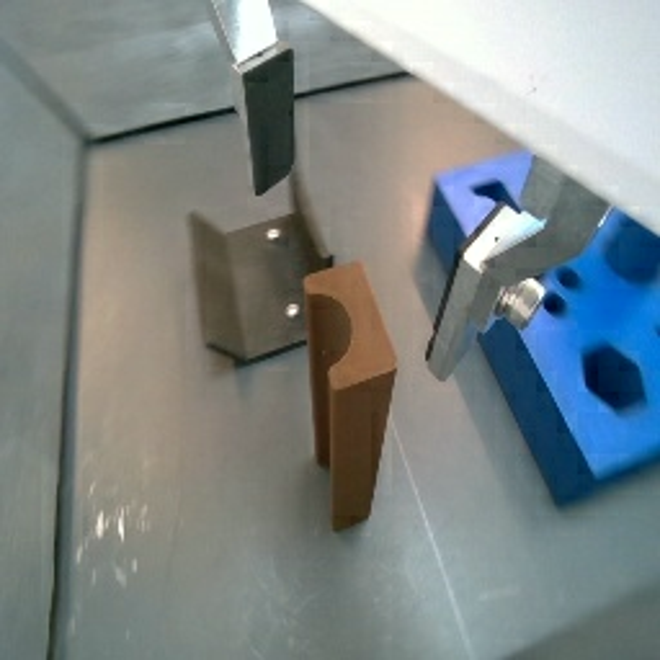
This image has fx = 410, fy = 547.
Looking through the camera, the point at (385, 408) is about 0.185 m away.
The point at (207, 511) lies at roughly 0.290 m from the camera.
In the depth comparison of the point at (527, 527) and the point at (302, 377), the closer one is the point at (527, 527).
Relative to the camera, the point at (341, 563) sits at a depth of 0.274 m.
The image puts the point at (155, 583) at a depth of 0.269 m.
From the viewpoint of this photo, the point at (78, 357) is 0.352 m away.
